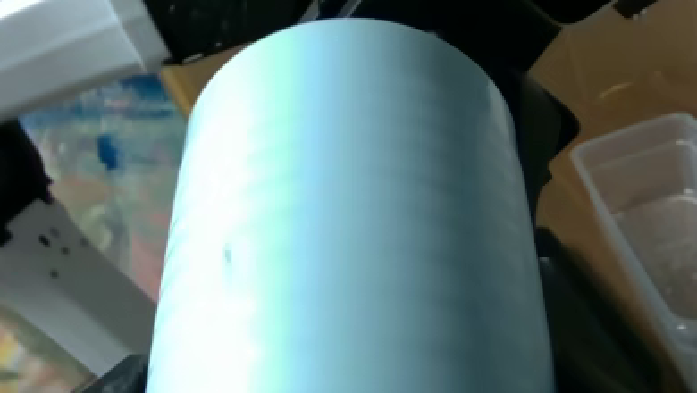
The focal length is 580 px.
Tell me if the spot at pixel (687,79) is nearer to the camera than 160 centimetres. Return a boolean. true
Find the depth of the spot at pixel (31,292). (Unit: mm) The camera is 371 millimetres from the spot at pixel (31,292).
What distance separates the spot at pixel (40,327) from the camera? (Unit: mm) Roughly 386 millimetres.
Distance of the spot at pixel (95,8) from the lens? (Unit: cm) That's 25.9 centimetres.
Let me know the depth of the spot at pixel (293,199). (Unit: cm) 7.9 centimetres.
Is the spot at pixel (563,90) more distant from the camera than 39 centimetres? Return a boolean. true
